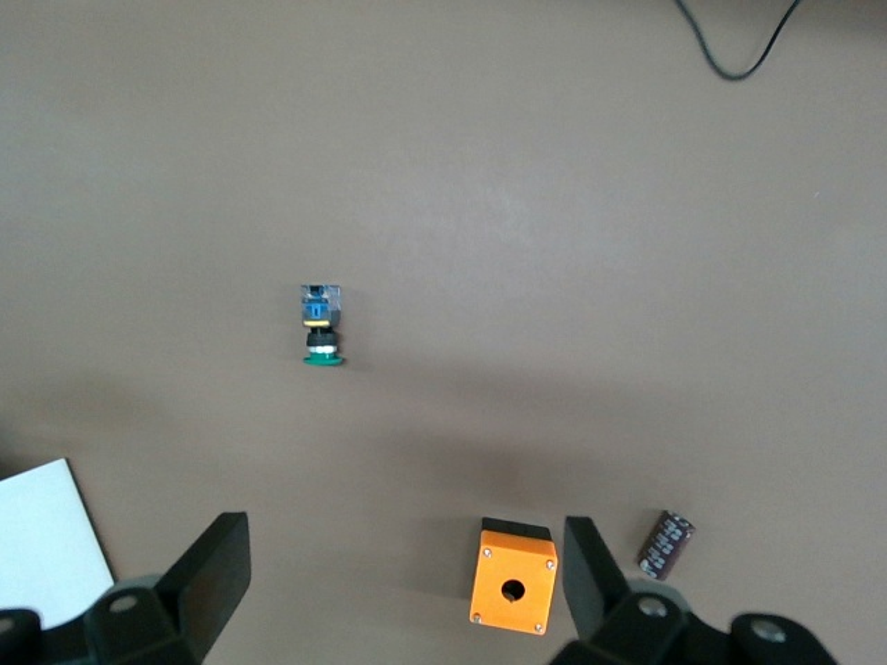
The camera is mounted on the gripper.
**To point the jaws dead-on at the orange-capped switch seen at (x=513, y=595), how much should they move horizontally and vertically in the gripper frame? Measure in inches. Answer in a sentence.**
Move the gripper 3.1in right and 9.1in down.

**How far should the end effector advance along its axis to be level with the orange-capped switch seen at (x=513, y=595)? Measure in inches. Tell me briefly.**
Still 12.8in.

